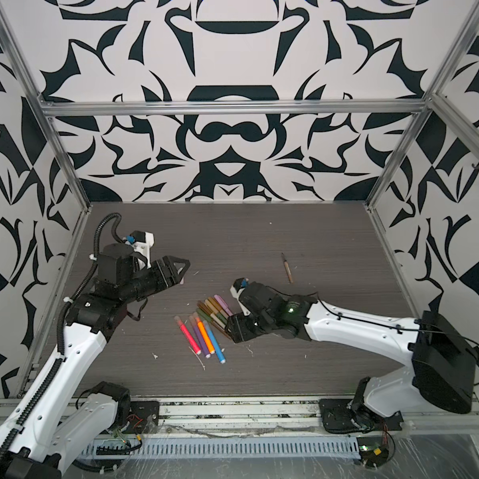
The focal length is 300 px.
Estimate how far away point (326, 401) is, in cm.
76.7
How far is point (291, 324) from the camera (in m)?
0.591
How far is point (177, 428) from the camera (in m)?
0.735
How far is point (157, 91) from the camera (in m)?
0.926
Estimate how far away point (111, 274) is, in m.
0.548
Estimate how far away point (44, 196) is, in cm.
100.0
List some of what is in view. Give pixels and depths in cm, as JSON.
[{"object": "tan pen ochre cap", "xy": [287, 267], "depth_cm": 103.0}, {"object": "white cable duct", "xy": [221, 446], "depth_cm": 71.3}]
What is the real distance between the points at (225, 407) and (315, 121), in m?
0.909
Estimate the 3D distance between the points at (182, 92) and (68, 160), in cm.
49.8
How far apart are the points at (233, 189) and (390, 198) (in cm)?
60.4
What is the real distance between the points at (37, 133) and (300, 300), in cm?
95.6
